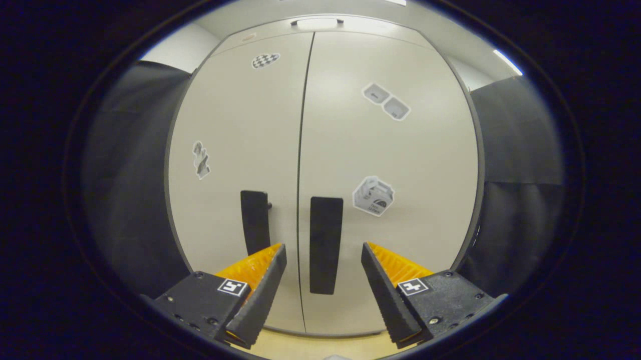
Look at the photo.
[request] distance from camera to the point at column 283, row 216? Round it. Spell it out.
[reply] Eighteen centimetres
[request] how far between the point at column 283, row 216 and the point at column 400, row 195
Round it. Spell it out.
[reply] Fourteen centimetres
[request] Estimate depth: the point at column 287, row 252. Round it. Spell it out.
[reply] Nineteen centimetres
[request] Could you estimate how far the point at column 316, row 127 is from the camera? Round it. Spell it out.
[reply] Seventeen centimetres
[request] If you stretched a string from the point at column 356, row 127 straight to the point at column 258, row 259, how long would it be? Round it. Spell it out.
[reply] Eighteen centimetres
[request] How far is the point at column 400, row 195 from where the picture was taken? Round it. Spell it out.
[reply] Seventeen centimetres
